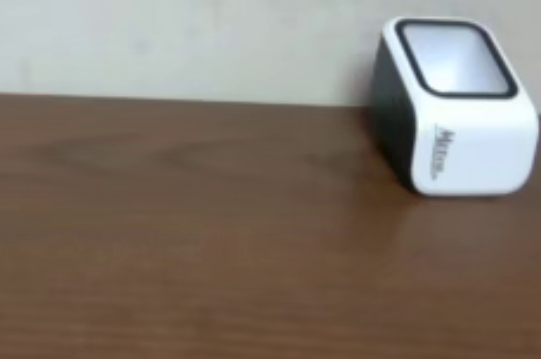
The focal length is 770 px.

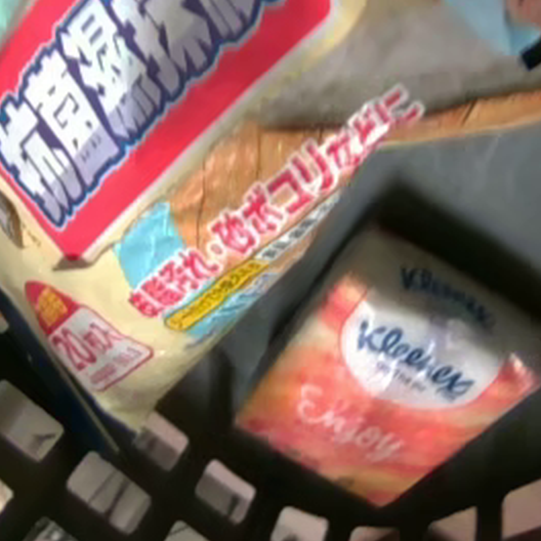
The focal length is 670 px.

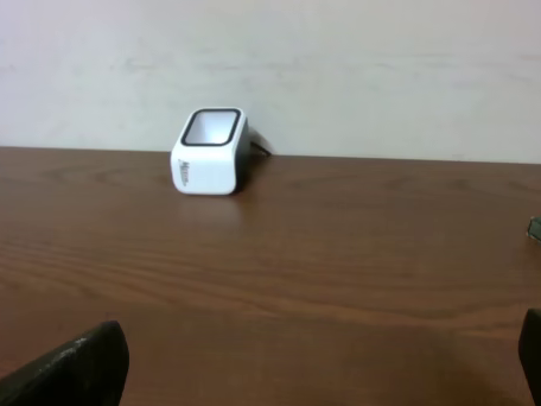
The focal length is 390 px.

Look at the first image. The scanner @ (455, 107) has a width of 5 inches.
